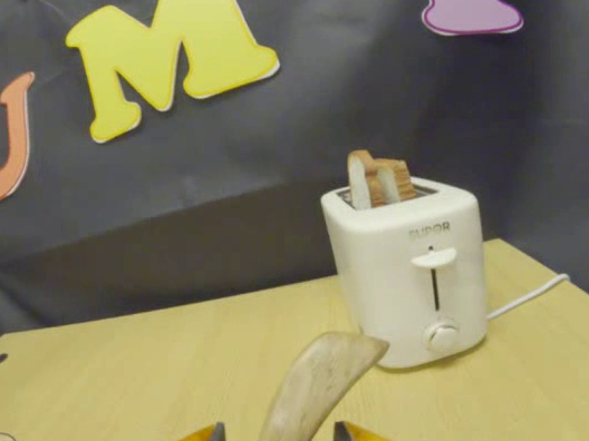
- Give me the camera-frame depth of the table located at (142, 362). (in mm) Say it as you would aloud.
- four hundred twenty-three millimetres
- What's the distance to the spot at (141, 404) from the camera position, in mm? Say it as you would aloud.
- three hundred twenty-six millimetres
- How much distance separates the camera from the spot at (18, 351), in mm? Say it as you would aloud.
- five hundred fifty-eight millimetres
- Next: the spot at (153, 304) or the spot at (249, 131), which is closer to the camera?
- the spot at (249, 131)
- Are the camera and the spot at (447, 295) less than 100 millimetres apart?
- no
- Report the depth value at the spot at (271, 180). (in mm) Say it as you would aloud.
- five hundred thirty millimetres
